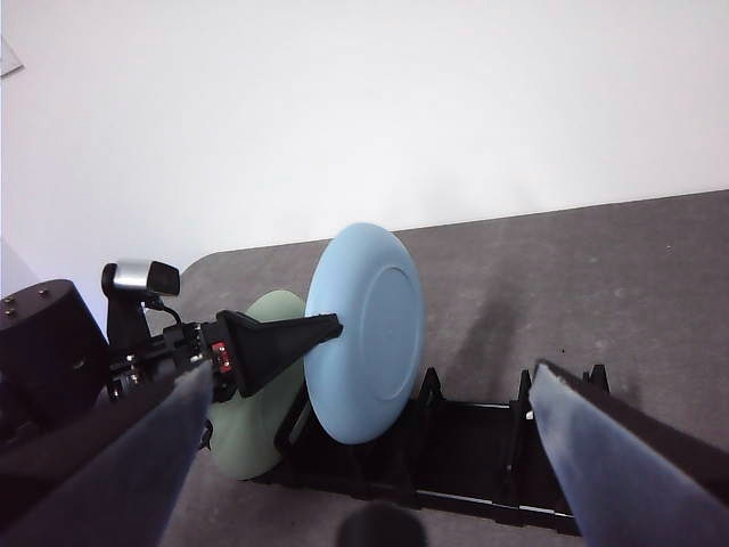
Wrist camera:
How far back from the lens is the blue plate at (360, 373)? 40.1 centimetres
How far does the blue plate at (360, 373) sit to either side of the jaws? Left 1.0 centimetres
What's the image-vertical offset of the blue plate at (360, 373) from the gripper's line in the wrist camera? Down 14.7 centimetres
